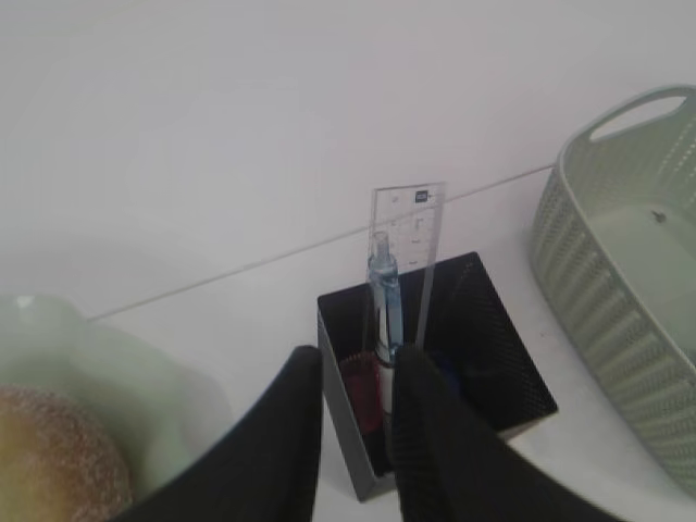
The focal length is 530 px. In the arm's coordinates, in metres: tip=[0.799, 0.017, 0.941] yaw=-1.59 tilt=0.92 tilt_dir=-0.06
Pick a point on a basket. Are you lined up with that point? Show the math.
Basket: pixel (614, 223)
Going straight down, the gripper lands at: (332, 491)
Gap right in the picture ≈ 0.185 m
Gap up in the picture ≈ 0.166 m
Picture right, in the arm's axes = (cos(yaw), sin(yaw)) = (cos(-1.59), sin(-1.59)) = (-0.019, -1.000)
Picture up, in the arm's axes = (-sin(yaw), cos(yaw)) = (1.000, -0.019)
Move = gap right × picture right + gap up × picture up = 0.185 × (-0.019, -1.000) + 0.166 × (1.000, -0.019) = (0.162, -0.188) m
Target = tip + move = (0.799, 0.017) + (0.162, -0.188) = (0.961, -0.171) m
Distance to move = √(0.162² + (-0.188)²) = 0.248 m
Lined up (within 0.02 m)? 0.248 ≥ 0.02, so no
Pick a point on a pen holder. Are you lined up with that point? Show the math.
Pen holder: pixel (474, 345)
Going straight down, the gripper lands at: (332, 491)
Gap right in the picture ≈ 0.062 m
Gap up in the picture ≈ 0.054 m
Picture right, in the arm's axes = (cos(yaw), sin(yaw)) = (cos(-1.59), sin(-1.59)) = (-0.019, -1.000)
Picture up, in the arm's axes = (-sin(yaw), cos(yaw)) = (1.000, -0.019)
Move = gap right × picture right + gap up × picture up = 0.062 × (-0.019, -1.000) + 0.054 × (1.000, -0.019) = (0.053, -0.063) m
Target = tip + move = (0.799, 0.017) + (0.053, -0.063) = (0.852, -0.046) m
Distance to move = √(0.053² + (-0.063)²) = 0.082 m
Lined up (within 0.02 m)? 0.082 ≥ 0.02, so no
